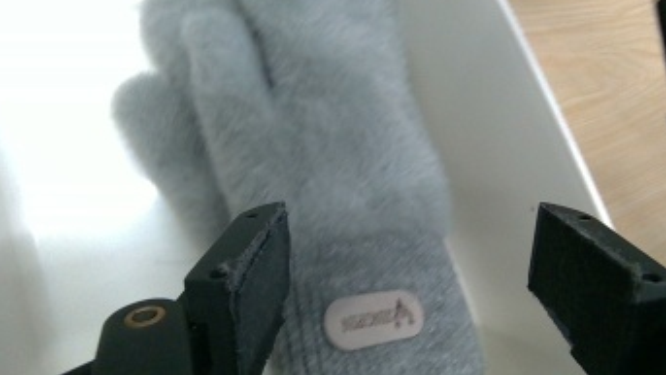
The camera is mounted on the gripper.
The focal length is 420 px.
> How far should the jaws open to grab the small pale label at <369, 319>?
0.015 m
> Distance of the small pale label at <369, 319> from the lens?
0.136 m
